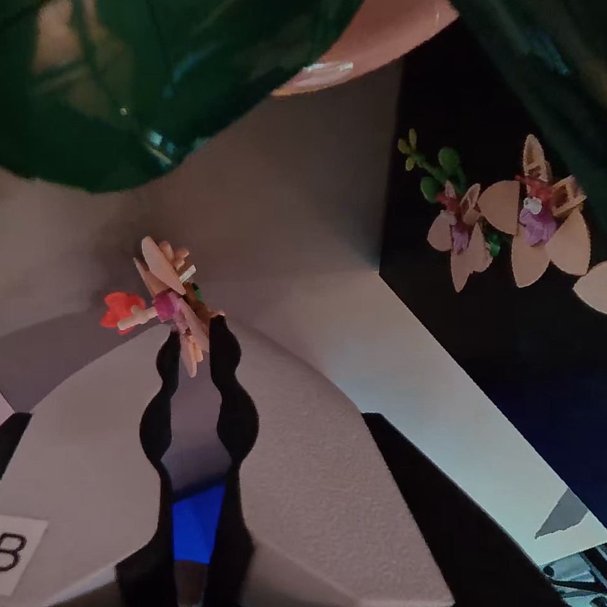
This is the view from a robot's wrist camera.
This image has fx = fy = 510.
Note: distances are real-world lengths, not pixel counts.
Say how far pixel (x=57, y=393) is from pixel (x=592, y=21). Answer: 9.0cm
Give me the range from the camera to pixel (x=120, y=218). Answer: 15.2cm
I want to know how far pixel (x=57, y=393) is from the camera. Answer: 8.9cm
